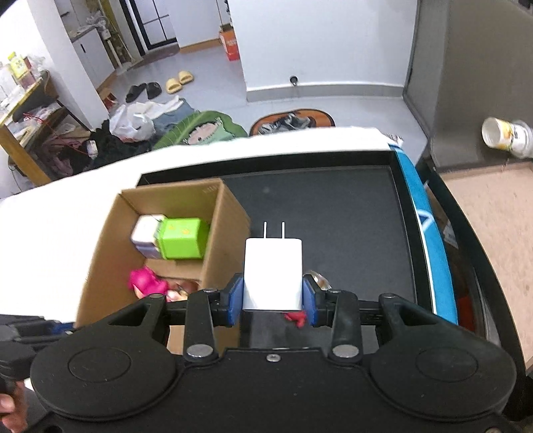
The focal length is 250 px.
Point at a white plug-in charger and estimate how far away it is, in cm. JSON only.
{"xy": [272, 260], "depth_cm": 14.0}
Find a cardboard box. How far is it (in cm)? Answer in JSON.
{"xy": [210, 200], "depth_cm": 27.2}
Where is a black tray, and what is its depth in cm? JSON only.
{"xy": [348, 208], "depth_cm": 32.4}
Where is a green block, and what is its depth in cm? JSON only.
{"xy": [182, 238], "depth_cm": 27.4}
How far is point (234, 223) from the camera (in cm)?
25.8
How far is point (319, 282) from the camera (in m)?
0.263
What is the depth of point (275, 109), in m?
1.255
